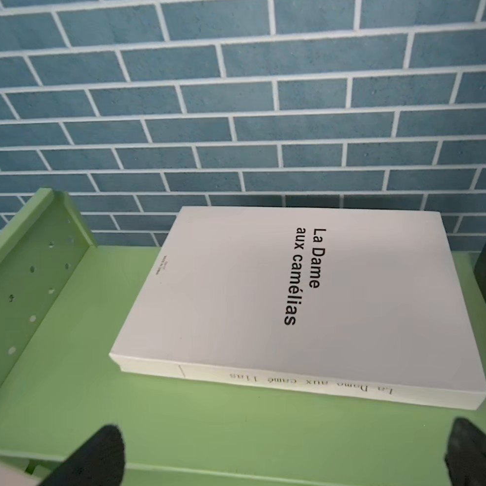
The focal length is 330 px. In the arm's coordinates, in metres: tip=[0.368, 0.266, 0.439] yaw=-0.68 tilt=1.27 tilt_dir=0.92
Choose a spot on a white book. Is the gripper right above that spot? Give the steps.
White book: at (300, 303)
Where the gripper would land: below the picture
Offset right in the picture: about 0.008 m
Offset up in the picture: about 0.133 m
Picture right, in the arm's axes = (cos(yaw), sin(yaw)) = (cos(-0.68), sin(-0.68)) = (0.778, -0.629)
Picture up, in the arm's axes = (-sin(yaw), cos(yaw)) = (0.629, 0.778)
Move = offset right * picture right + offset up * picture up = 0.008 * (0.778, -0.629) + 0.133 * (0.629, 0.778) = (0.090, 0.098) m
Goal = tip + move = (0.368, 0.266) + (0.090, 0.098) = (0.458, 0.364) m
Distance to move = sqrt(0.090^2 + 0.098^2) = 0.133 m
Lined up (within 0.02 m)? 0.133 >= 0.02, so no
